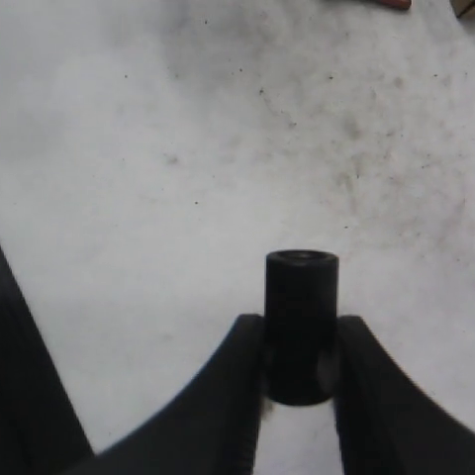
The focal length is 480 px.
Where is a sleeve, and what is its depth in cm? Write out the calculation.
Pixel: (302, 307)
Endpoints: (264, 327), (337, 328)
Apparent size = sqrt((337 - 264)**2 + (328 - 327)**2) = 73 px
Actual size ~ 1.7 cm
Depth = focal length * actual size / apparent size = 480 * 1.7 / 73 = 11.2 cm
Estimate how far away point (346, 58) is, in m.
0.371
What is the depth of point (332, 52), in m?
0.369
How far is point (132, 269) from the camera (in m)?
0.328
